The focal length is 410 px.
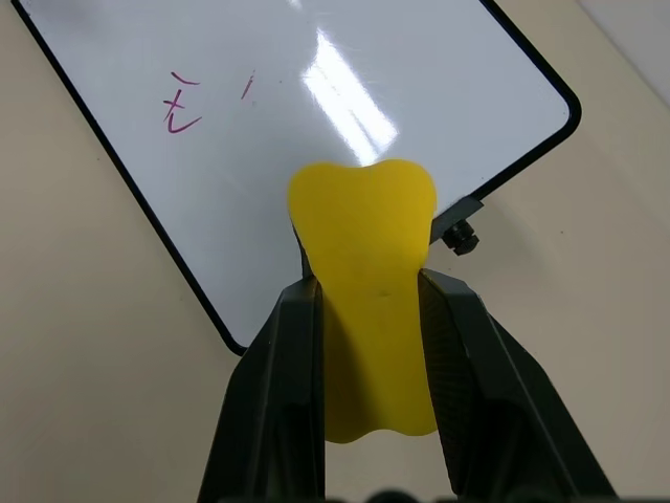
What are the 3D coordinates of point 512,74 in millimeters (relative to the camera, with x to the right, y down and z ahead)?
(86, -83, 193)

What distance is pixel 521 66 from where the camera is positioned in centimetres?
19.3

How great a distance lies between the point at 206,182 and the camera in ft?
0.71

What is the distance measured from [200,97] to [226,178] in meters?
0.05

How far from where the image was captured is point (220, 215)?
0.710 feet

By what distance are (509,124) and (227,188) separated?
0.14 meters

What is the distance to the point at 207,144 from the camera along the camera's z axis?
21.7 centimetres

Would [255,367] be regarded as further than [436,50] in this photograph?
No

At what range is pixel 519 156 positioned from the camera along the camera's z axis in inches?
7.62

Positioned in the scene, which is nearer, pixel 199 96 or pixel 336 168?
pixel 336 168

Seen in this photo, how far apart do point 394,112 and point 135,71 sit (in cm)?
14.3

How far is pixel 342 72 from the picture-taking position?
0.675 feet

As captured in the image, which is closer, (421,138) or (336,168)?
(336,168)

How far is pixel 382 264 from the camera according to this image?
98 mm

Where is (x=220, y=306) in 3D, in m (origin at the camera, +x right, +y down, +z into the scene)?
(-0.057, 0.029, 0.217)

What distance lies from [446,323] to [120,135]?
8.51 inches

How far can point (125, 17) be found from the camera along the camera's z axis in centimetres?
22.5

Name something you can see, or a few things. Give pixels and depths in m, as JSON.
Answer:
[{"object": "short red stroke", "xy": [248, 86], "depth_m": 0.213}, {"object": "eraser", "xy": [366, 284], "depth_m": 0.097}]
